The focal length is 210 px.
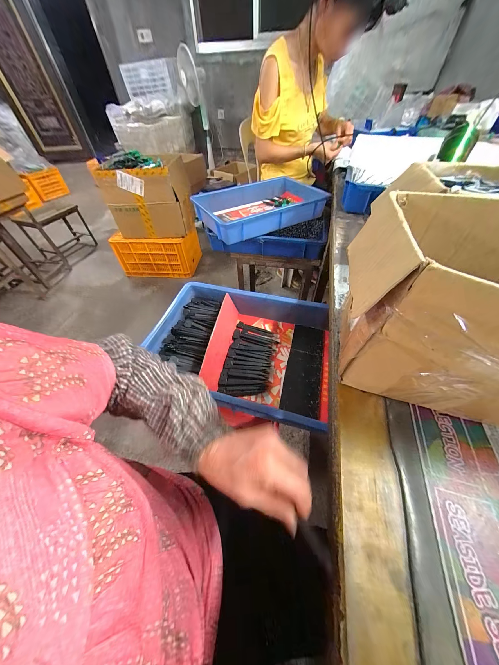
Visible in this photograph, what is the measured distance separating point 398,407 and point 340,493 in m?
0.12

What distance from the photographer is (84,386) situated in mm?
229

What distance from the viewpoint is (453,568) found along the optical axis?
0.18 metres

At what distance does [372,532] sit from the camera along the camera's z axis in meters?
0.19

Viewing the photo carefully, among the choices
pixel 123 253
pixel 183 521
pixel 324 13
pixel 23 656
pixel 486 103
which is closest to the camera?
pixel 23 656

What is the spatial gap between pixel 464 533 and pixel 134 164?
1.79 metres

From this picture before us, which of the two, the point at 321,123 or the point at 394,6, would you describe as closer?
the point at 394,6

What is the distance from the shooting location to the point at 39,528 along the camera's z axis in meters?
0.14

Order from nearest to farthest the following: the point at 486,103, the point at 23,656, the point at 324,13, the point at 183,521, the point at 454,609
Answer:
the point at 23,656 < the point at 454,609 < the point at 183,521 < the point at 324,13 < the point at 486,103

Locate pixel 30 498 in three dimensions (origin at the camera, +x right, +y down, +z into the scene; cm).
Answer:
(-14.4, 11.0, 14.1)

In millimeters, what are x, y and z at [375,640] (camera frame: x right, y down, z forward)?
(91, 222, 154)

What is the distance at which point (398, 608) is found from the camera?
163 mm

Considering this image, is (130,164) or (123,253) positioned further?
(123,253)

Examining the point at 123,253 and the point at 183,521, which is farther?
the point at 123,253

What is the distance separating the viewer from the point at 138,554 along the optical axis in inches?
7.37

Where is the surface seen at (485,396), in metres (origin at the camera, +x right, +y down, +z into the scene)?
(0.203, 0.055, 0.184)

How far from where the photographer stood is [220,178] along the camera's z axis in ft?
7.61

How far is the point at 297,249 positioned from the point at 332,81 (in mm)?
1829

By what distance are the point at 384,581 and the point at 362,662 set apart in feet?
0.15

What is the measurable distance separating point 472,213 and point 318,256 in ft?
1.88

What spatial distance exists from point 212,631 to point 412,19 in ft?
8.61

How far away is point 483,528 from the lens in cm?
19.1

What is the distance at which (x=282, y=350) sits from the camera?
20.33 inches
